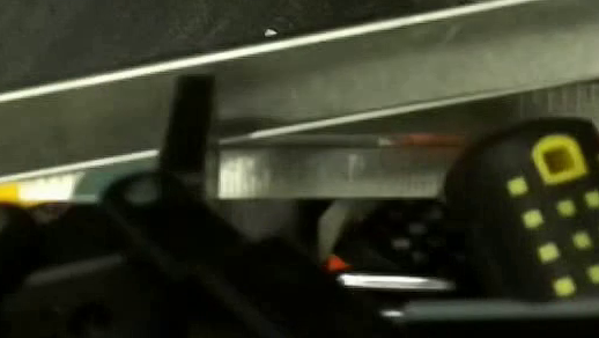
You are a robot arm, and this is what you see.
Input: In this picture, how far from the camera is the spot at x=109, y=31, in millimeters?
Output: 1051 mm.
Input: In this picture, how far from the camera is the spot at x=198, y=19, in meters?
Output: 1.032 m.
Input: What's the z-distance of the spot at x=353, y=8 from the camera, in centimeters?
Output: 100.5 cm.
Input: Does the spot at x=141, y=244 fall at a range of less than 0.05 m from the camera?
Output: Nope.
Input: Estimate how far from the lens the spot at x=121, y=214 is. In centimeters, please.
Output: 11.0 cm.
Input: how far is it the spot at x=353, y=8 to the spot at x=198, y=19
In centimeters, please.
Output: 19.1 cm.
